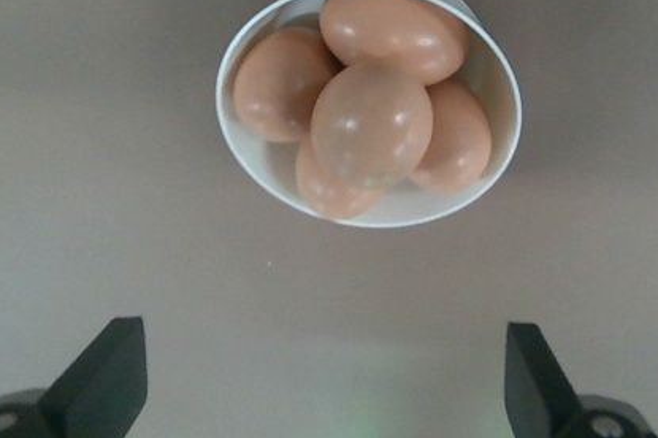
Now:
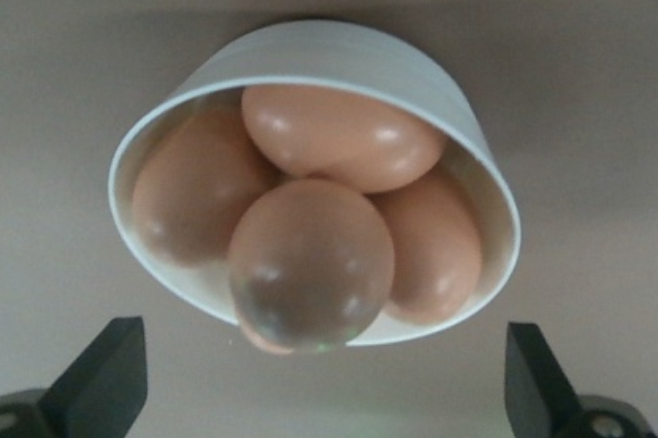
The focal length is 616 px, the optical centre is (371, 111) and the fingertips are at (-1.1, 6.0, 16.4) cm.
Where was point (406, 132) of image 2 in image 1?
[441, 39]
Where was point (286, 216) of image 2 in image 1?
[357, 84]
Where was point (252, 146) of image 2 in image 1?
[325, 50]
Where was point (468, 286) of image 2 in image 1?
[480, 165]
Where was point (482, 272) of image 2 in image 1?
[490, 159]
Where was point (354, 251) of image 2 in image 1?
[406, 108]
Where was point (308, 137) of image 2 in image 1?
[371, 33]
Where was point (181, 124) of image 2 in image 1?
[271, 34]
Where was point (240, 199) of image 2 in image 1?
[316, 86]
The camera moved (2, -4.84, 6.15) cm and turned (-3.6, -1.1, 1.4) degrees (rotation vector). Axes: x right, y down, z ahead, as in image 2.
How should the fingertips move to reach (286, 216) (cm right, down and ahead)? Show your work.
In image 1: (357, 84)
Lens distortion: small
Without the rotation = (357, 84) rotated by (3.6, 1.1, -1.4) degrees = (368, 45)
Shift in y = 45 - 216 = -171 px
Pixels from centre = 45 - 111 = -66 px
Depth = (focal length * move down - pixels from centre * move ahead) / shift = (616 * (-4.84) - (-66) * 6.15) / (-171) = (-2981.44 - (-405.9)) / (-171) = -2575.54 / (-171) = 15.1 cm
Right of the camera = (x - centre x) * depth / focal length = (286 - 371) * 15.1 / 616 = -2.1 cm
Down from the camera = (y - centre y) * depth / focal length = (216 - 111) * 15.1 / 616 = 2.6 cm
Offset = (right, down, depth) - fingertips = (-2.1, 2.6, 15.1) - (-1.1, 6.0, 16.4) = (-1.0, -3.4, -1.3) cm
Is that point where the fingertips would close? no
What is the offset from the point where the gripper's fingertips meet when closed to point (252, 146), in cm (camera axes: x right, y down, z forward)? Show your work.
In image 1: (325, 50)
Lens distortion: small
Without the rotation = (325, 50) rotated by (3.6, 1.1, -1.4) degrees = (335, 12)
Shift in y = 12 - 146 = -134 px
Pixels from centre = 12 - 111 = -99 px
Depth = (focal length * move down - pixels from centre * move ahead) / shift = (616 * (-4.84) - (-99) * 6.15) / (-134) = (-2981.44 - (-608.85)) / (-134) = -2372.59 / (-134) = 17.7 cm
Right of the camera = (x - centre x) * depth / focal length = (252 - 371) * 17.7 / 616 = -3.4 cm
Down from the camera = (y - centre y) * depth / focal length = (146 - 111) * 17.7 / 616 = 1.0 cm
Offset = (right, down, depth) - fingertips = (-3.4, 1.0, 17.7) - (-1.1, 6.0, 16.4) = (-2.3, -5.0, 1.3) cm
Is that point where the fingertips would close? no
